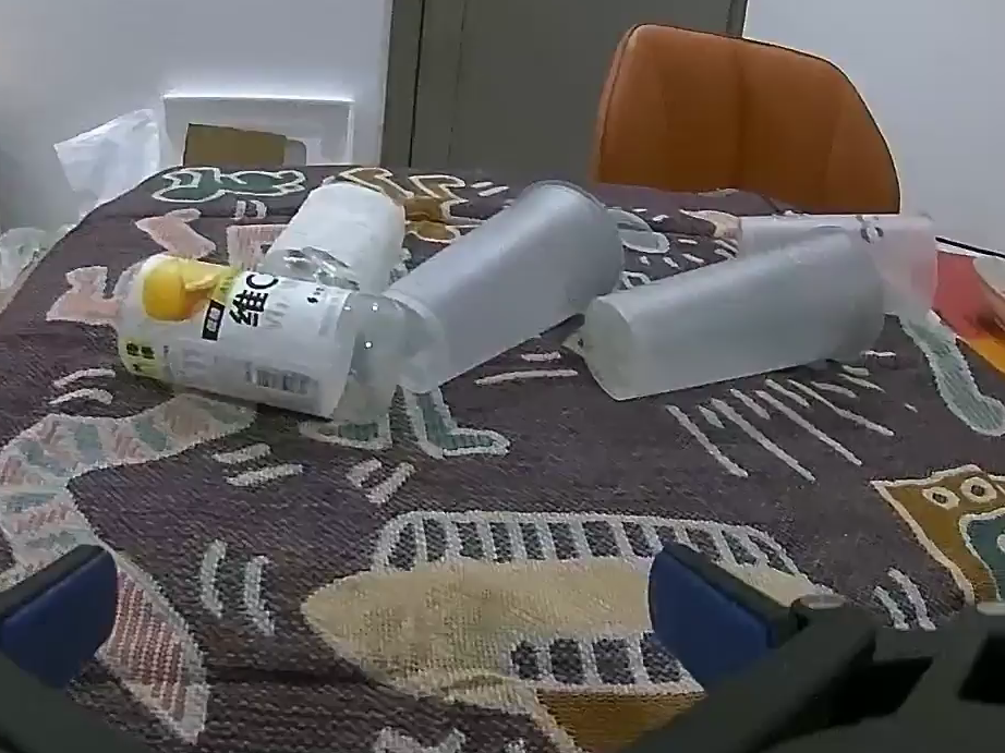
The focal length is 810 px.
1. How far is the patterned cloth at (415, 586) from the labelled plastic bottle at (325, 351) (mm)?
roughly 114 mm
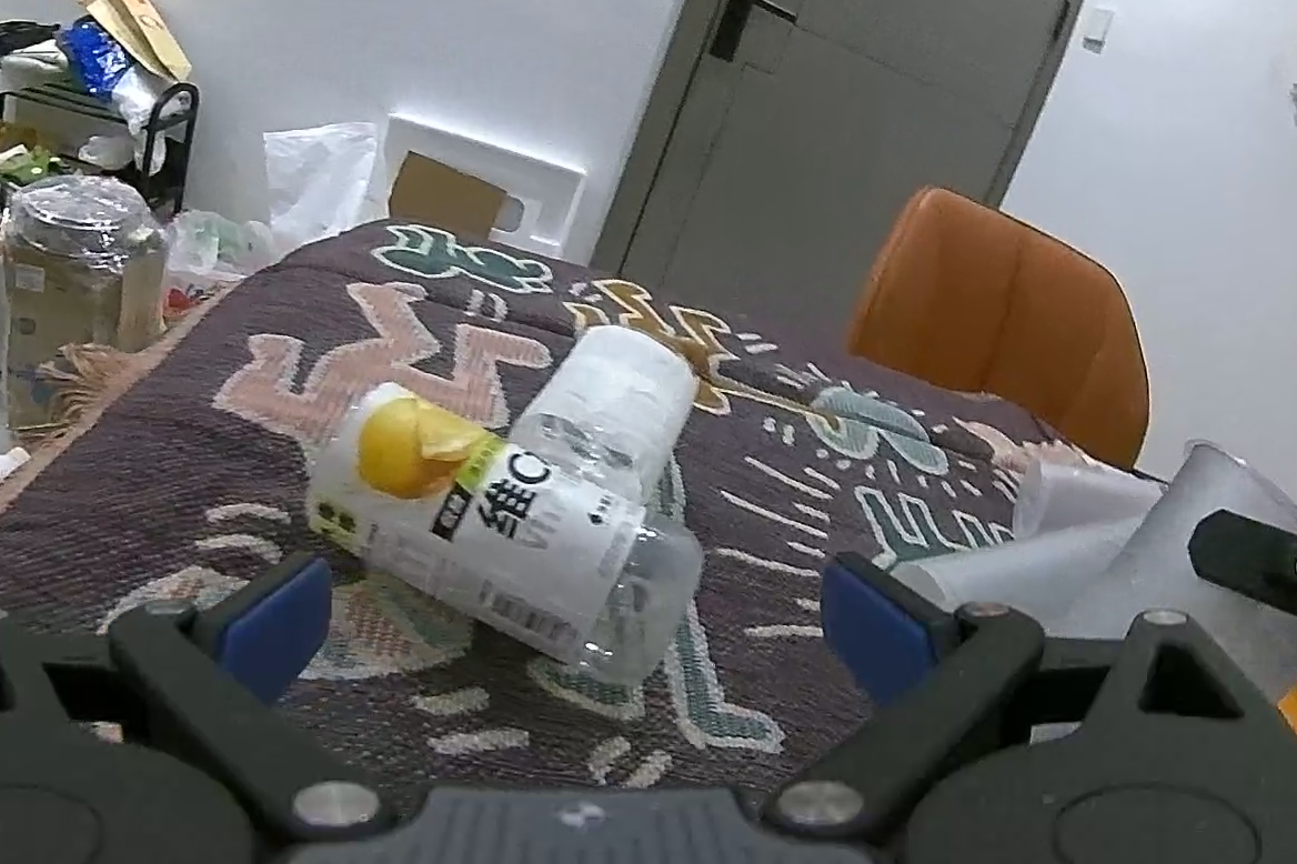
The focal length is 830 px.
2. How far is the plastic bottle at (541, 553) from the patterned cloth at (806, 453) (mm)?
roughly 278 mm
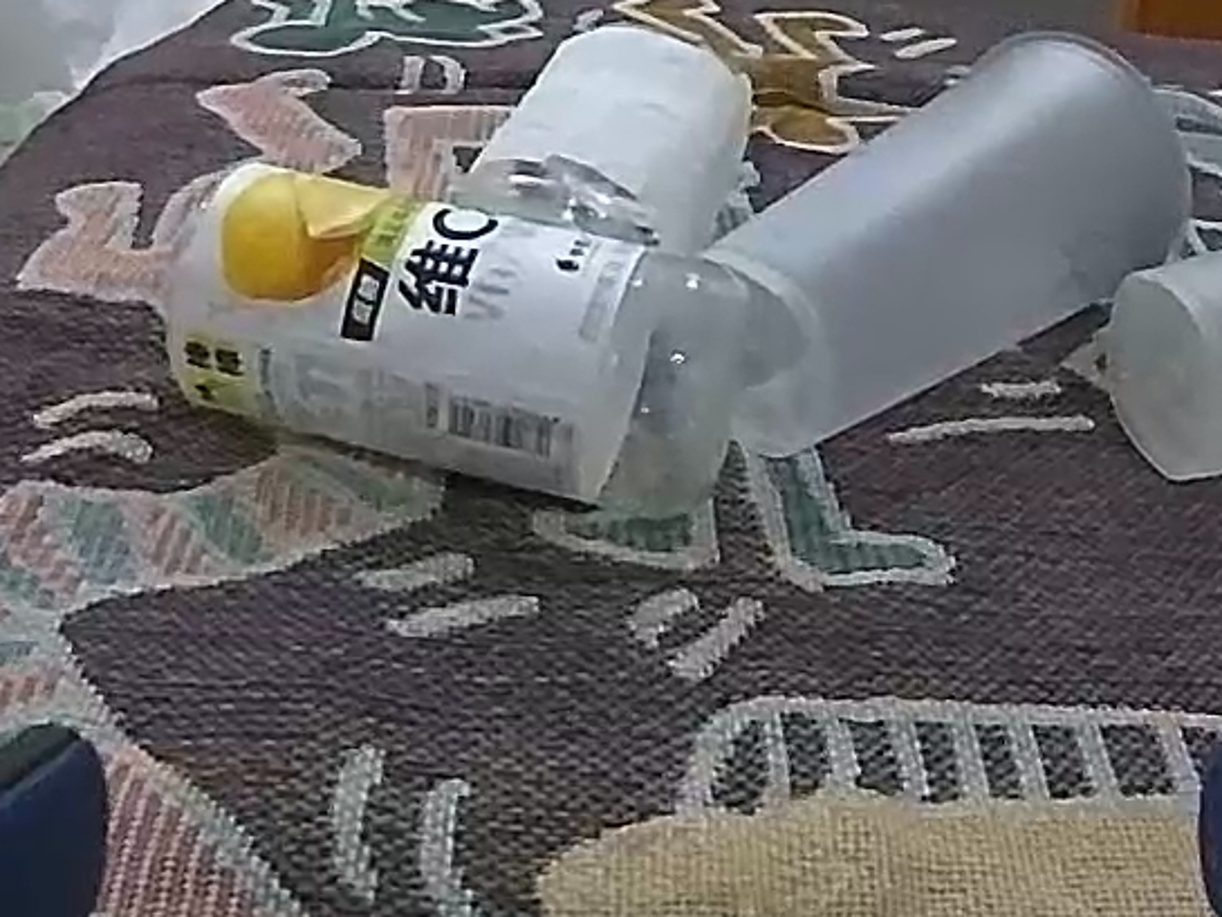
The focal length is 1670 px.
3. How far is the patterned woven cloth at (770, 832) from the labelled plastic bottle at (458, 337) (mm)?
roughly 130 mm
